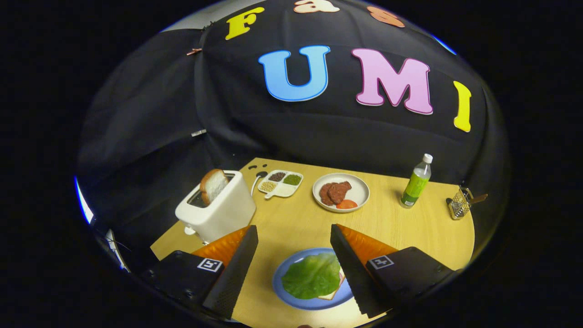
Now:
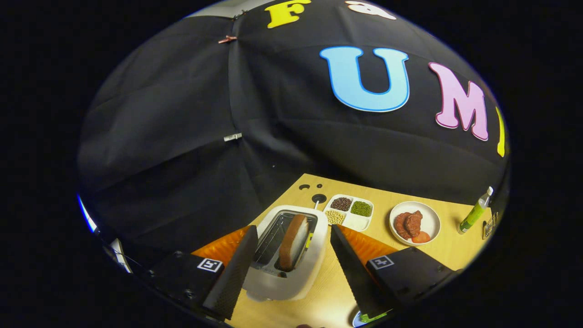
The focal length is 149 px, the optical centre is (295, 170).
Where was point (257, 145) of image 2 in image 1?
[219, 138]
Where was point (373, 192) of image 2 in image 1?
[308, 167]
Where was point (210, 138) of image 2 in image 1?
[181, 134]
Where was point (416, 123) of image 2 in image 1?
[338, 105]
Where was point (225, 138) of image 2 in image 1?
[192, 134]
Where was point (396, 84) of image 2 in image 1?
[316, 76]
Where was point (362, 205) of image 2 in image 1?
[294, 177]
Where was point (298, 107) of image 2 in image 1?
[245, 104]
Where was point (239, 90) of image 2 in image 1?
[202, 95]
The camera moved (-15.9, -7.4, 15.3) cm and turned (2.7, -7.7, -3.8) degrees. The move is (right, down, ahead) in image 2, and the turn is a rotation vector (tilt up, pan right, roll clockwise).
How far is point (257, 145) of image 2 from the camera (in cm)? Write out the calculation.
In image 1: (219, 138)
Lens distortion: too large to triangulate
Depth ≈ 77.3 cm
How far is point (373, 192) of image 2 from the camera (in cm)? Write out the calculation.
In image 1: (308, 167)
Lens distortion: too large to triangulate
Depth ≈ 53.7 cm
